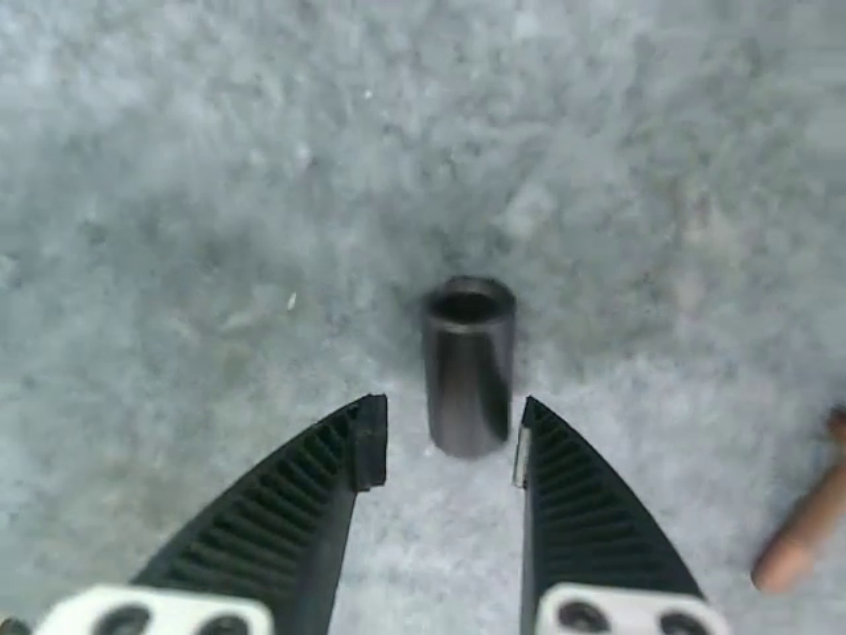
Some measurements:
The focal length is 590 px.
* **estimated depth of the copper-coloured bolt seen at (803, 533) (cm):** 15.4
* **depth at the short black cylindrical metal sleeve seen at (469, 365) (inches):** 4.3
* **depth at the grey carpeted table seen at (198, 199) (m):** 0.107
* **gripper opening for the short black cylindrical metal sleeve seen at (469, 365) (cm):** 1.7
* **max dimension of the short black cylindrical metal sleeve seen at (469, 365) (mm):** 37
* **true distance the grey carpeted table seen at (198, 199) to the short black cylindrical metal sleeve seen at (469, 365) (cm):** 5.8
